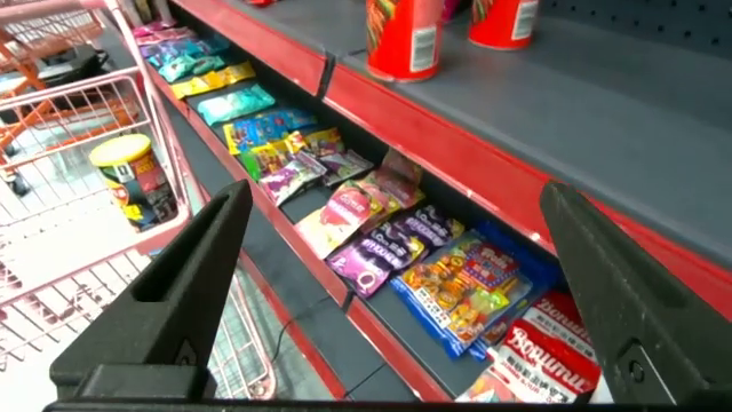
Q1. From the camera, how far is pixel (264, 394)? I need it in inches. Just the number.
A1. 37.4

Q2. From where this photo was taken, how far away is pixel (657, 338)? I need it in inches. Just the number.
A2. 3.0

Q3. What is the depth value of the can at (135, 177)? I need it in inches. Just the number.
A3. 18.2

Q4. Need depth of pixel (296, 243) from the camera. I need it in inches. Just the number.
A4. 30.9

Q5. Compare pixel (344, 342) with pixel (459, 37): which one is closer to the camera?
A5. pixel (459, 37)

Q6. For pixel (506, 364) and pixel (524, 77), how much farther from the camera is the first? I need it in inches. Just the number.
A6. 7.5

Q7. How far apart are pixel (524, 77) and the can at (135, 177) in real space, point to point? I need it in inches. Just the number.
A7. 17.9

